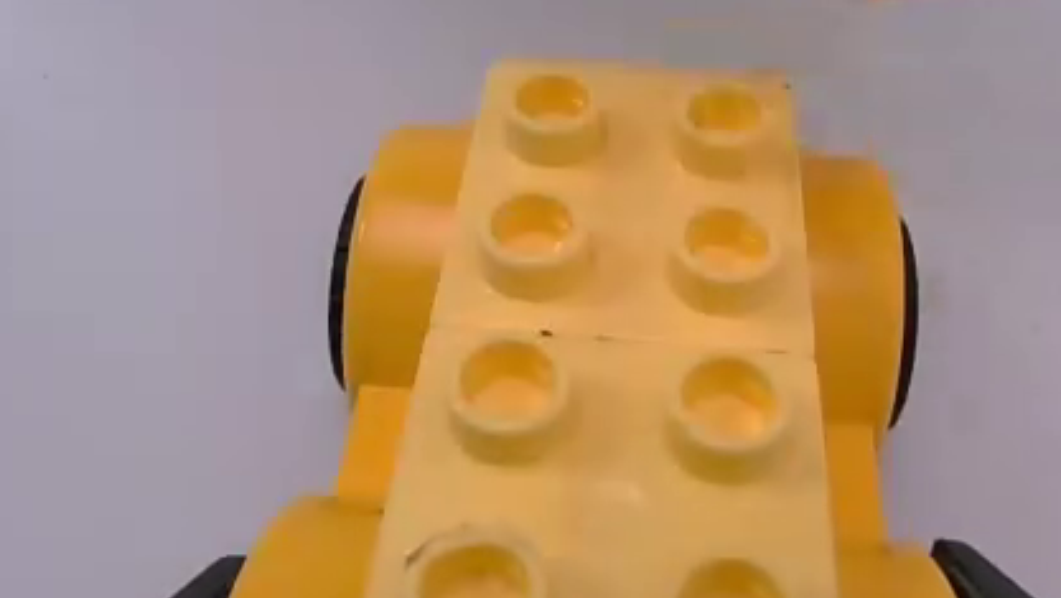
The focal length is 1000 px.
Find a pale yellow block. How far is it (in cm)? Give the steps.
Pixel: (642, 181)
Edges: (462, 191), (800, 214)
Span in the image = sqrt((800 - 462)^2 + (214 - 191)^2) = 339 px
Actual span: about 3.2 cm
Depth = focal length * actual span / span in the image = 1000 * 3.2 / 339 = 9.4 cm
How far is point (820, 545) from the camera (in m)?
0.073
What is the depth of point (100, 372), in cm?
12.4
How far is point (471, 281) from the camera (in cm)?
8.8
